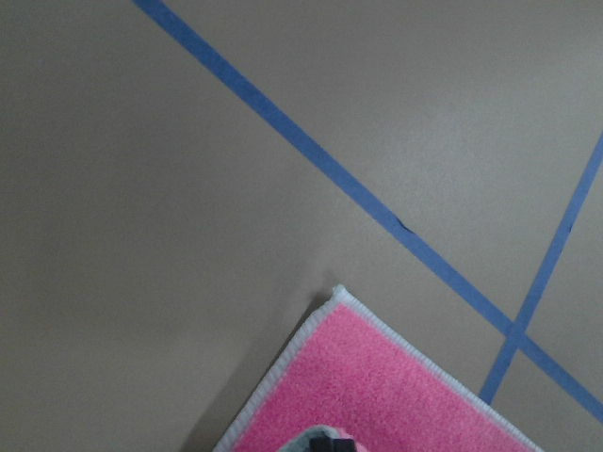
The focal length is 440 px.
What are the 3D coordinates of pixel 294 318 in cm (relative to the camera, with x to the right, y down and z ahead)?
(-0.3, 4.4, 21.3)

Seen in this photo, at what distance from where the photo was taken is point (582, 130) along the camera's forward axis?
11.69 inches

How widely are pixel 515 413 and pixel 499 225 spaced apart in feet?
0.359

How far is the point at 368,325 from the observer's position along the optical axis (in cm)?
22.6

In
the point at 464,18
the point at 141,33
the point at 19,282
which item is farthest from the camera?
the point at 464,18

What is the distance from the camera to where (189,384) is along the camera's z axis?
0.637 ft

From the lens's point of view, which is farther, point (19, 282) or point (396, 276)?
point (396, 276)

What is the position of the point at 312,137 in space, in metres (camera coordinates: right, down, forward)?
(0.006, -0.047, 0.228)

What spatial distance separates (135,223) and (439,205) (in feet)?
0.534

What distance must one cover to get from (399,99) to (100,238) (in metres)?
0.174

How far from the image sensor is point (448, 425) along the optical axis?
0.764 feet

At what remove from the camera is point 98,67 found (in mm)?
196

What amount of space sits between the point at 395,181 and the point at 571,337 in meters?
0.153

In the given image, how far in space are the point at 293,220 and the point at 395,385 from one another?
0.100 metres

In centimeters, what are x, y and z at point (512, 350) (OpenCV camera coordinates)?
(12.3, 7.2, 25.5)

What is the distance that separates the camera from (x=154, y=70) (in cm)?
20.5

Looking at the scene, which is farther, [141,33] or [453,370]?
[453,370]

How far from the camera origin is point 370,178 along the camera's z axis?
0.237 meters

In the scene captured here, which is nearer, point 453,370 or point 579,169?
point 453,370

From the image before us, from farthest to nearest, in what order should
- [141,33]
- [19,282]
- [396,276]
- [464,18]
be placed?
[464,18] > [396,276] > [141,33] > [19,282]

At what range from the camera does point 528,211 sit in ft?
0.893

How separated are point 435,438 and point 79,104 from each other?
9.38 inches

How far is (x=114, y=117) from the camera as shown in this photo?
19.6 cm
